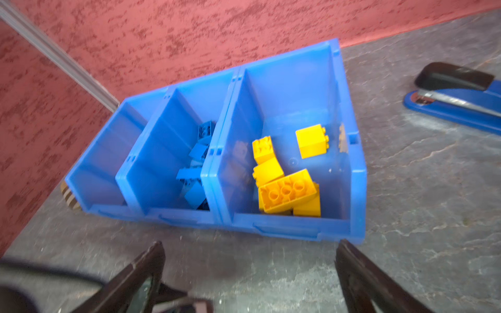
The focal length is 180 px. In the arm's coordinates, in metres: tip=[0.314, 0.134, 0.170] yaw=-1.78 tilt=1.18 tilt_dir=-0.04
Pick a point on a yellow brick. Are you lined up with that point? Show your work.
Yellow brick: at (268, 172)
Going straight down, the gripper lands at: (297, 283)
Gap right in the image ≈ -0.013 m
Gap up in the image ≈ 0.125 m
Image right, in the arm's axes = (cos(yaw), sin(yaw)) = (cos(-1.78), sin(-1.78)) = (-0.208, -0.978)
Image up, in the arm's axes = (-sin(yaw), cos(yaw)) = (0.978, -0.208)
Move = gap right × image right + gap up × image up = -0.013 × (-0.208, -0.978) + 0.125 × (0.978, -0.208) = (0.125, -0.013) m
New position = tip + move = (0.314, 0.134) + (0.125, -0.013) = (0.439, 0.121) m
Distance to move = √(0.125² + (-0.013)²) = 0.126 m
Lined up (within 0.02 m)? 0.126 ≥ 0.02, so no
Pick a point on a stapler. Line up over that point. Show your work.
Stapler: at (444, 79)
Going straight down, the gripper lands at: (297, 283)
Gap right in the image ≈ 0.227 m
Gap up in the image ≈ 0.189 m
Image right, in the arm's axes = (cos(yaw), sin(yaw)) = (cos(-1.78), sin(-1.78)) = (-0.208, -0.978)
Image up, in the arm's axes = (-sin(yaw), cos(yaw)) = (0.978, -0.208)
Move = gap right × image right + gap up × image up = 0.227 × (-0.208, -0.978) + 0.189 × (0.978, -0.208) = (0.138, -0.261) m
New position = tip + move = (0.314, 0.134) + (0.138, -0.261) = (0.452, -0.127) m
Distance to move = √(0.138² + (-0.261)²) = 0.295 m
Already lined up (within 0.02 m)? 0.295 ≥ 0.02, so no
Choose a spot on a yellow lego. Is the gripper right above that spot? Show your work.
Yellow lego: at (312, 137)
Going straight down, the gripper lands at: (297, 283)
Gap right in the image ≈ 0.057 m
Gap up in the image ≈ 0.168 m
Image right, in the arm's axes = (cos(yaw), sin(yaw)) = (cos(-1.78), sin(-1.78)) = (-0.208, -0.978)
Image up, in the arm's axes = (-sin(yaw), cos(yaw)) = (0.978, -0.208)
Move = gap right × image right + gap up × image up = 0.057 × (-0.208, -0.978) + 0.168 × (0.978, -0.208) = (0.152, -0.091) m
New position = tip + move = (0.314, 0.134) + (0.152, -0.091) = (0.466, 0.043) m
Distance to move = √(0.152² + (-0.091)²) = 0.177 m
Lined up (within 0.02 m)? 0.177 ≥ 0.02, so no
